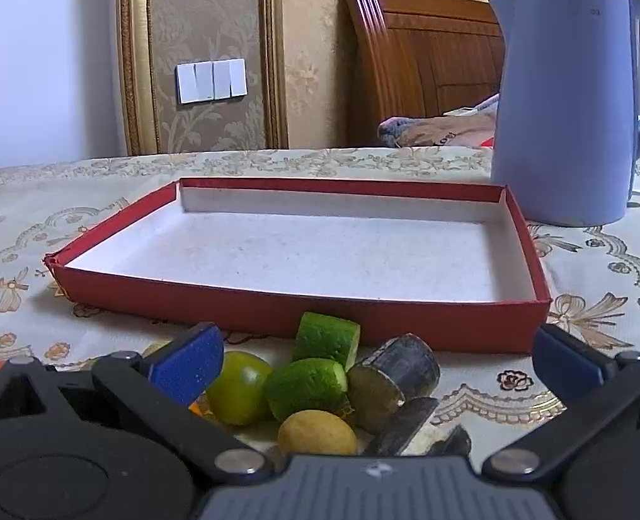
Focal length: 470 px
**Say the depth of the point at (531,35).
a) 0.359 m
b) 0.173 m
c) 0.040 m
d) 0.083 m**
a

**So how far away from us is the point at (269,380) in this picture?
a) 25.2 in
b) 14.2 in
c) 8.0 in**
c

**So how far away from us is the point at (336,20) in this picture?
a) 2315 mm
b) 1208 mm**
b

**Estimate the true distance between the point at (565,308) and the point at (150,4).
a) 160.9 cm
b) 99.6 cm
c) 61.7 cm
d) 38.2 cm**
b

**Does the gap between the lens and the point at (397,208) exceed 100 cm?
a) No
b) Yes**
a

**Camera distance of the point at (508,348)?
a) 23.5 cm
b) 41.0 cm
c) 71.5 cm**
a

